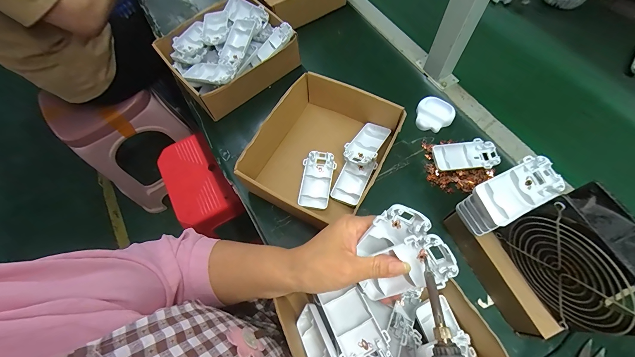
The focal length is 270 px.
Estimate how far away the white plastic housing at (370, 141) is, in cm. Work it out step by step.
Opposite edges: (376, 124), (353, 163)
Physical size ≈ 7.2 cm
Apparent size = sqrt((376 - 353)^2 + (163 - 124)^2) = 45 px
Depth = focal length * physical size / apparent size = 270 * 7.2 / 45 = 43.2 cm
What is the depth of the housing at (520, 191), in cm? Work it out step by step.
Opposite edges: (486, 209), (553, 169)
Physical size ≈ 8.3 cm
Apparent size = sqrt((553 - 486)^2 + (209 - 169)^2) = 78 px
Depth = focal length * physical size / apparent size = 270 * 8.3 / 78 = 28.7 cm
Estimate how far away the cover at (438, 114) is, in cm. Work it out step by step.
Opposite edges: (416, 114), (455, 114)
Physical size ≈ 6.8 cm
Apparent size = 455 - 416 = 39 px
Depth = focal length * physical size / apparent size = 270 * 6.8 / 39 = 47.1 cm
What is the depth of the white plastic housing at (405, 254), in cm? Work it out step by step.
Opposite edges: (359, 283), (457, 265)
Physical size ≈ 9.4 cm
Apparent size = sqrt((457 - 359)^2 + (283 - 265)^2) = 100 px
Depth = focal length * physical size / apparent size = 270 * 9.4 / 100 = 25.4 cm
